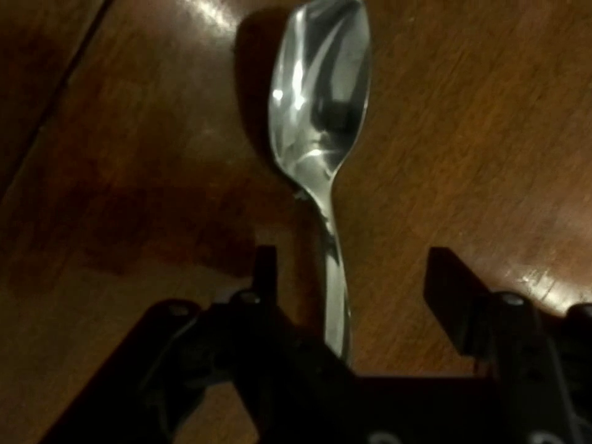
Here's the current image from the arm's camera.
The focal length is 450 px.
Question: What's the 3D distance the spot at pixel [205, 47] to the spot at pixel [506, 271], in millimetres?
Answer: approximately 200 millimetres

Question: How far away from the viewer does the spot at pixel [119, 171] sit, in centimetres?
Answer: approximately 13.7 centimetres

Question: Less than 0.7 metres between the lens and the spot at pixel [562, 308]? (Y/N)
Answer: Y

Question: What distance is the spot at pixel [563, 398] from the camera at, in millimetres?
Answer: approximately 83 millimetres

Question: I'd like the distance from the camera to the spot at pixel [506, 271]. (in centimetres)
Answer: approximately 25.3 centimetres

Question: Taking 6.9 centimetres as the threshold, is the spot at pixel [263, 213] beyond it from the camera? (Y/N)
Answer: Y

